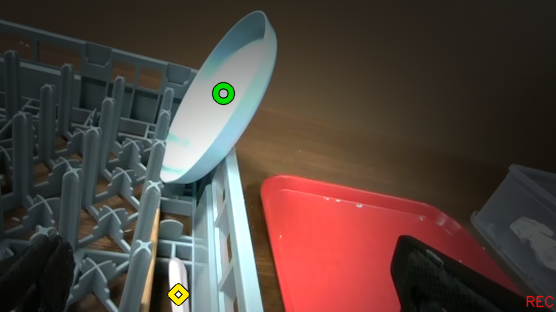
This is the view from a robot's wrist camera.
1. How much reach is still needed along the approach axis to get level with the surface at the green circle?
25.8 centimeters
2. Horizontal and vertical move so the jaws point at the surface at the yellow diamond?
Left: 3.9 centimeters, down: 13.9 centimeters
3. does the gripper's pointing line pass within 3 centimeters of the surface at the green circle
No
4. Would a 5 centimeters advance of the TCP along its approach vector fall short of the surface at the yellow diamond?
Yes
